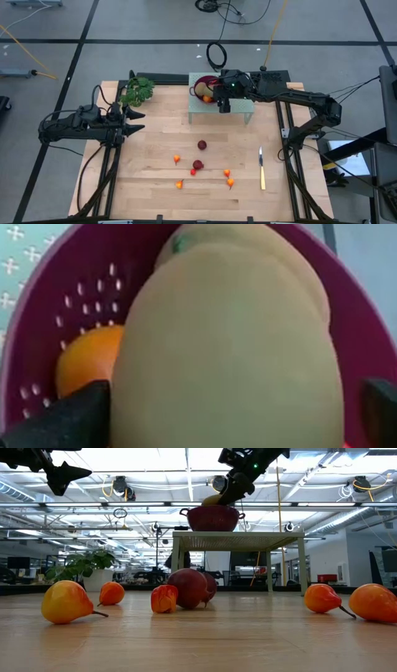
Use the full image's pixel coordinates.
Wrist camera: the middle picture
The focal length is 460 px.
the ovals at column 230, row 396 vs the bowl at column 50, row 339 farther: the bowl
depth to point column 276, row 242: 14.6 centimetres
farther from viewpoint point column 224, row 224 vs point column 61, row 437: point column 224, row 224
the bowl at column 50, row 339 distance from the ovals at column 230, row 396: 6.3 centimetres
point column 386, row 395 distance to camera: 9.7 centimetres
